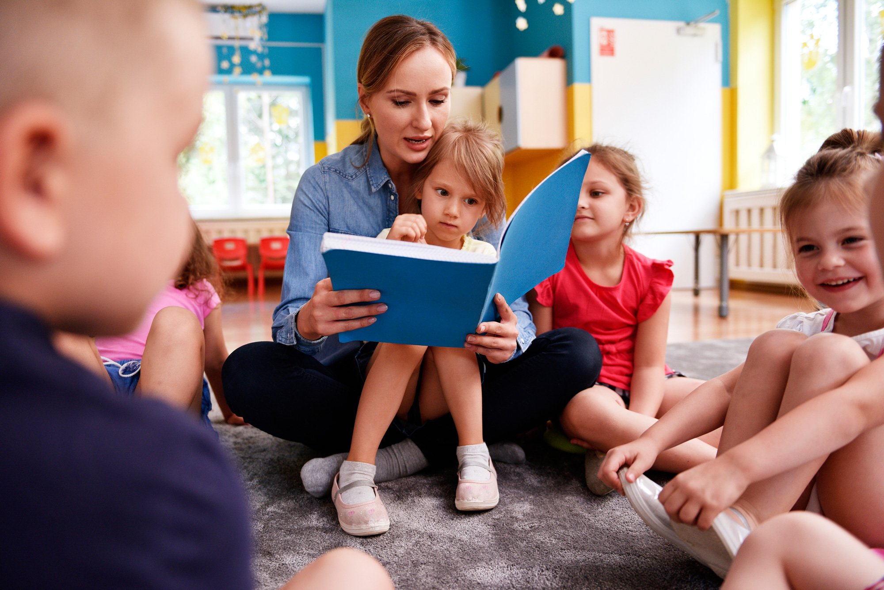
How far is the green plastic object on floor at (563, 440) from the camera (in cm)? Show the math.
Edge pixels: (547, 422), (585, 453)
Physical size ≈ 9.9 cm
Apparent size = √((585 − 547)² + (453 − 422)²) = 49 px
Focal length ≈ 580 px
Distance from the camera = focal length × physical size ÷ apparent size = 580 × 9.9 ÷ 49 = 117.2 cm
